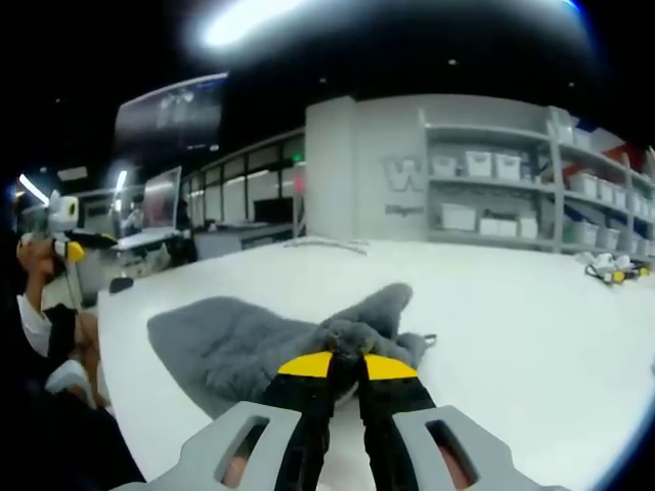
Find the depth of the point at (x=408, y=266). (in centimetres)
About 62.6 centimetres
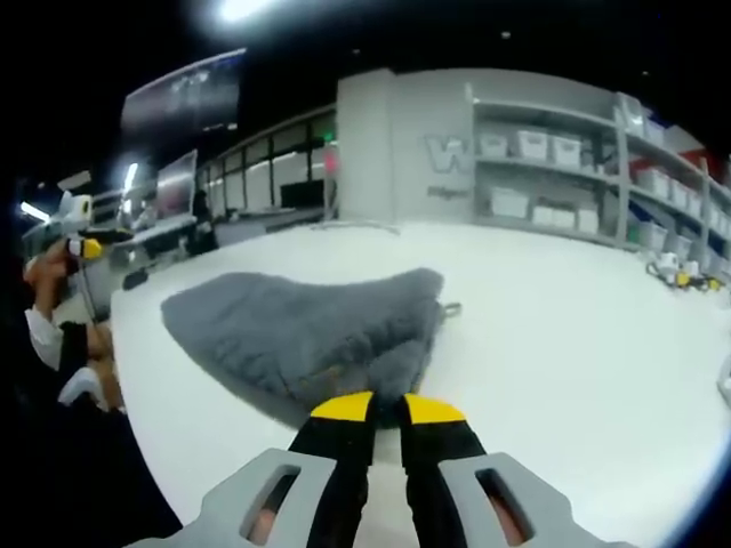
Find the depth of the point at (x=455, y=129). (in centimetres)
About 226.6 centimetres
